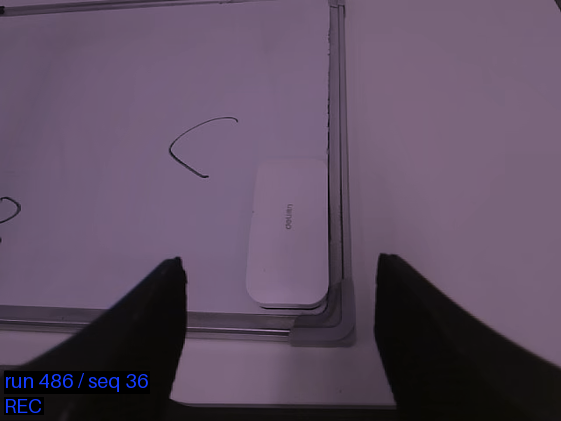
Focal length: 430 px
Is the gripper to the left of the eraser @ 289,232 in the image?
Yep.
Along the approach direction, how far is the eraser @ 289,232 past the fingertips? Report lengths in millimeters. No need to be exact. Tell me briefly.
Looks like 213 millimeters.
